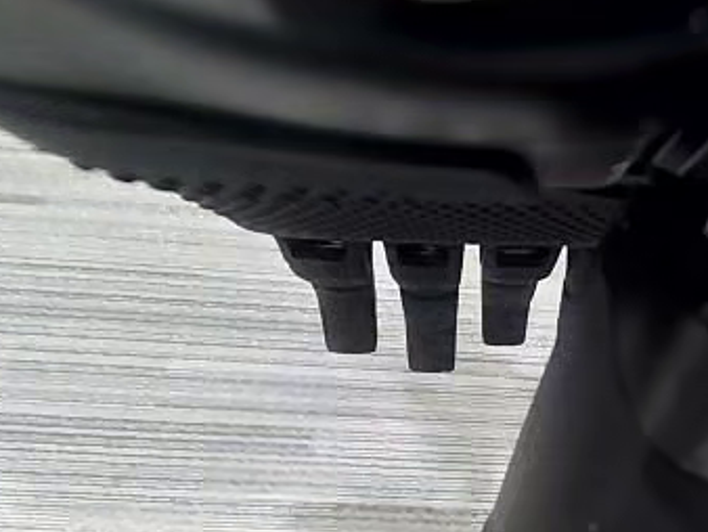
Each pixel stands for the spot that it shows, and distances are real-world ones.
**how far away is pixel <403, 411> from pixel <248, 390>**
Roughly 14.2 cm.

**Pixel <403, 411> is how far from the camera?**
Approximately 57.7 cm.

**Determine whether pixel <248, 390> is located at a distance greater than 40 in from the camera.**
no

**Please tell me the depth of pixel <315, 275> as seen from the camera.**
It's roughly 13.0 cm from the lens.

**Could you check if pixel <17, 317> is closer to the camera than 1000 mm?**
yes

